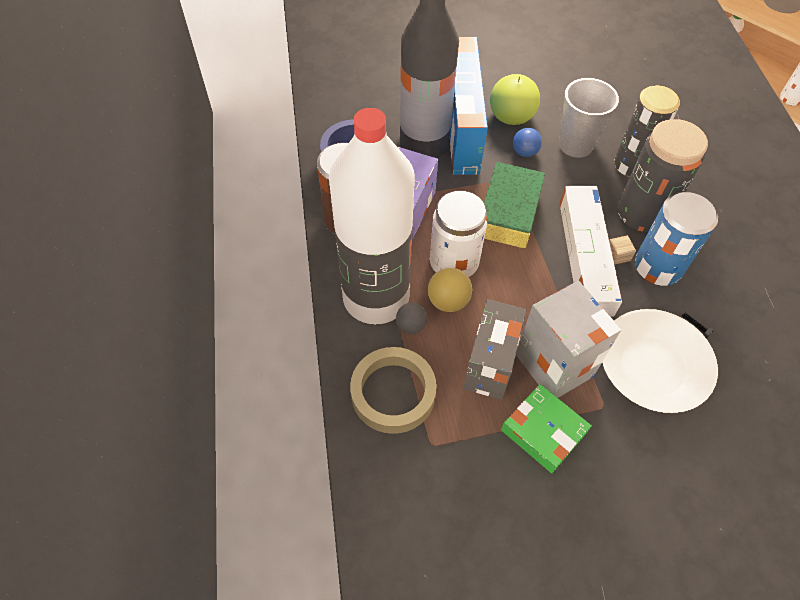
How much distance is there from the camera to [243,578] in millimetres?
1298

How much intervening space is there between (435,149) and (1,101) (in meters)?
0.566

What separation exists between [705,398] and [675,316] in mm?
112

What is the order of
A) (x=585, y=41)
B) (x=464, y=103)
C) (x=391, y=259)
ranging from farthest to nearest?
(x=585, y=41) > (x=464, y=103) > (x=391, y=259)

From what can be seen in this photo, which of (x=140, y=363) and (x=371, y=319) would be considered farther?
(x=140, y=363)

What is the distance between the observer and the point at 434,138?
3.251 feet

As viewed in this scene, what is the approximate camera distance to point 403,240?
747 millimetres

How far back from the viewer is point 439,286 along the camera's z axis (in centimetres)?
84.7

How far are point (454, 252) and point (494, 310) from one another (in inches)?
3.90

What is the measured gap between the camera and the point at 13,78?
2.234ft

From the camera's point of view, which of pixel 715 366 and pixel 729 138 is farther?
pixel 729 138

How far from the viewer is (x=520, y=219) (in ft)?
3.003

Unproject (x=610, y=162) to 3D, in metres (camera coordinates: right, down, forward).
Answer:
(0.319, -0.208, 1.029)

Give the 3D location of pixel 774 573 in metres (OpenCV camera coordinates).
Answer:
(0.399, 0.292, 0.725)

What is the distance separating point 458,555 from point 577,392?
244 mm

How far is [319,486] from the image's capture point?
1391 mm

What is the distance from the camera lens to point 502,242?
0.942 m
